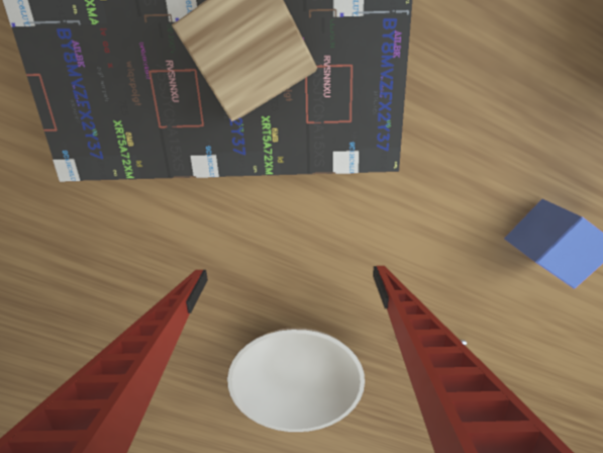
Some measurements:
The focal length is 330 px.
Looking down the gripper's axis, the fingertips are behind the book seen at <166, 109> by 3.2 cm.
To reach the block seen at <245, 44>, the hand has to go left.
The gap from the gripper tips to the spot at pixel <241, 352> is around 9.3 cm.
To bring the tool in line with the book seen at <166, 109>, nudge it left.
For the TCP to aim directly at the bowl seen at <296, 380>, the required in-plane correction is 0.1 cm right and 12.9 cm down.
